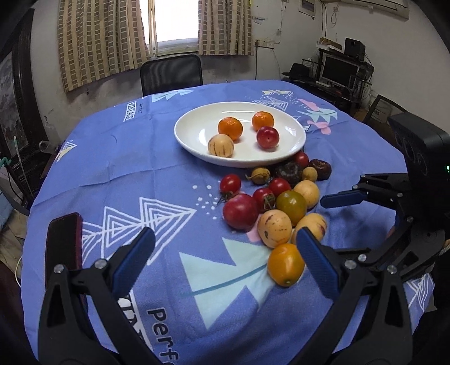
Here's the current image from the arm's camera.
Q1. Which of the orange tomato at (285, 262) and the orange-yellow fruit at (261, 118) is at the front, depth-wise? Reply in plain English.
A1. In this photo, of the orange tomato at (285, 262) and the orange-yellow fruit at (261, 118), the one closer to the camera is the orange tomato.

Q2. Which is closer to where the photo was taken from, the large red fruit at (239, 212) or the white plate? Reply in plain English.
A2. In the depth comparison of the large red fruit at (239, 212) and the white plate, the closer one is the large red fruit.

Q3. Estimate, in the real 3D scene, the distance from the white plate at (197, 126) to the orange tomato at (285, 262). I need it in centimetres. Reply in plain English.
A3. The white plate at (197, 126) and the orange tomato at (285, 262) sit about 31.5 cm from each other.

Q4. Tell me if the large red fruit at (239, 212) would slide into a 2 cm opening without touching the sides. Reply YES or NO.
A4. NO

